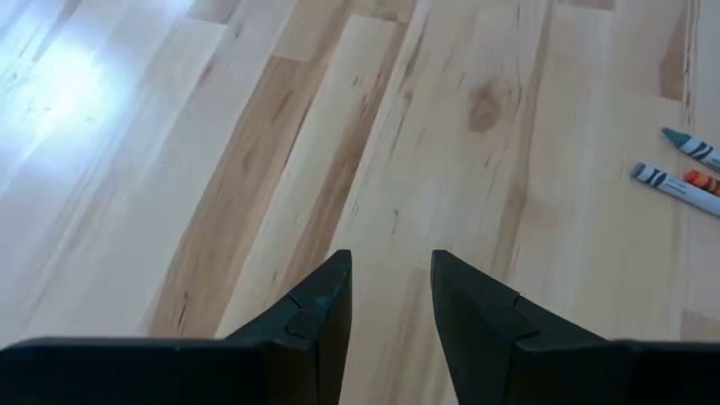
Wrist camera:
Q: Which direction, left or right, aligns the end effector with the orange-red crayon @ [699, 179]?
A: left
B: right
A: B
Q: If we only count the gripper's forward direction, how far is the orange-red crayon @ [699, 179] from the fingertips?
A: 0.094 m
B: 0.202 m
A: A
